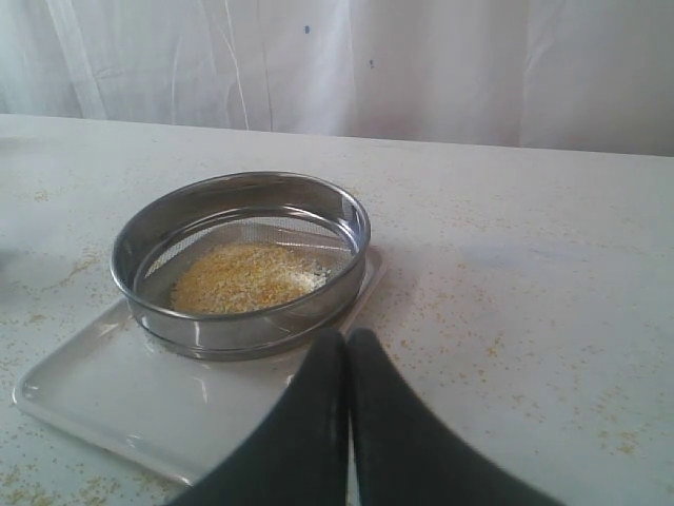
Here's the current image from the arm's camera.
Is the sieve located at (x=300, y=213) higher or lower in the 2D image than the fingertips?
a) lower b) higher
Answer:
b)
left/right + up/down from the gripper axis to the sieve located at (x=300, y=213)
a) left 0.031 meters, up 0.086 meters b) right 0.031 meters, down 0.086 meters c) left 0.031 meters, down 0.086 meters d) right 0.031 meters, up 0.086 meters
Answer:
c)
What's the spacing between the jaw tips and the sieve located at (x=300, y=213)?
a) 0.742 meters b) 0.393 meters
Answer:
b)
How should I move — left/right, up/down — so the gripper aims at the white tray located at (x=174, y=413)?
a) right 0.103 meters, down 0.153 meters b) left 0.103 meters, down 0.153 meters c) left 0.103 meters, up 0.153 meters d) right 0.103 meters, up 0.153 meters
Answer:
b)
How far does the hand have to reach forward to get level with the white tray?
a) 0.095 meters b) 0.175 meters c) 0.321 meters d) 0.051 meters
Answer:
b)
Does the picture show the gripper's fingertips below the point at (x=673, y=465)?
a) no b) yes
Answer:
a)
